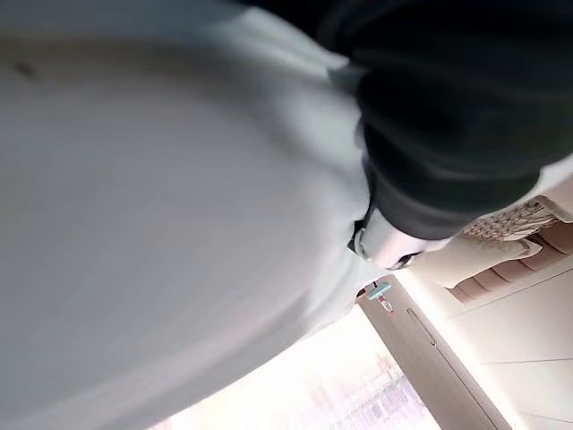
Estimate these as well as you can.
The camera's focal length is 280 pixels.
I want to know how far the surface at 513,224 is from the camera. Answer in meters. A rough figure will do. 1.00 meters
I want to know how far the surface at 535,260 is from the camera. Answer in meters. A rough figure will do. 1.10 meters
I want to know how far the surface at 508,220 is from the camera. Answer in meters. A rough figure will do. 0.99 meters
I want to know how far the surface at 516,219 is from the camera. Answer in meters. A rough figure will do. 0.98 meters
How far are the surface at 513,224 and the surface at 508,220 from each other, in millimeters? 23 millimeters
